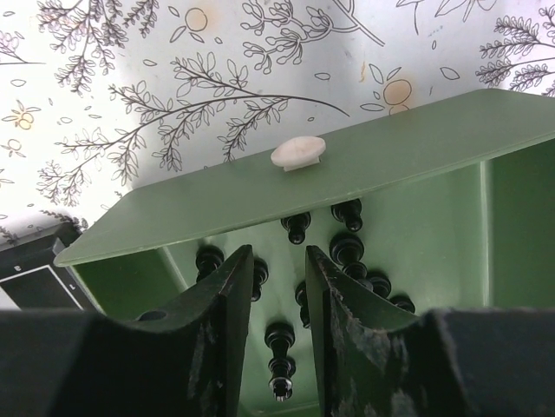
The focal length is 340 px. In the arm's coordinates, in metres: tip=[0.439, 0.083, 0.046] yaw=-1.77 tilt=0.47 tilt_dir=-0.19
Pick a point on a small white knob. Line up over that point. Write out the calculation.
Small white knob: at (299, 152)
Going straight down, the gripper lands at: (277, 224)
Gap right in the image ≈ 0.009 m
Gap up in the image ≈ 0.048 m
Image right, in the arm's axes = (cos(yaw), sin(yaw)) = (cos(-1.77), sin(-1.77)) = (-0.198, -0.980)
Image up, in the arm's axes = (-sin(yaw), cos(yaw)) = (0.980, -0.198)
Move = gap right × image right + gap up × image up = 0.009 × (-0.198, -0.980) + 0.048 × (0.980, -0.198) = (0.045, -0.018) m
New position = tip + move = (0.439, 0.083) + (0.045, -0.018) = (0.484, 0.065) m
Distance to move = √(0.045² + (-0.018)²) = 0.048 m
Lined up to begin with (within 0.02 m)? 0.048 ≥ 0.02, so no
